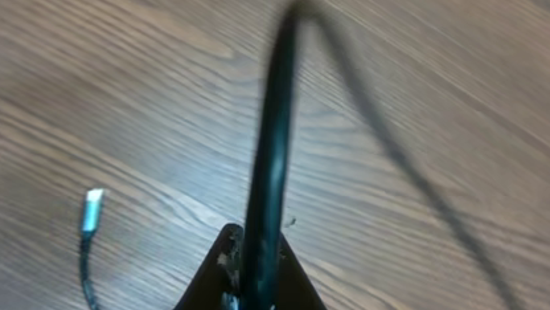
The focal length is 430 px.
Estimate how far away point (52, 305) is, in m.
0.290
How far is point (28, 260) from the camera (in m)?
0.291
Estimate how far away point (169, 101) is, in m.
0.341
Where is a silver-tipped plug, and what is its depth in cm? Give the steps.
Location: (94, 196)
Edge pixels: (87, 234), (96, 188)
Size in the image = √((96 − 87)² + (234 − 188)²) = 47 px
True size ≈ 3.2 cm
Depth = focal length × true size ÷ size in the image = 430 × 3.2 ÷ 47 = 29.3 cm
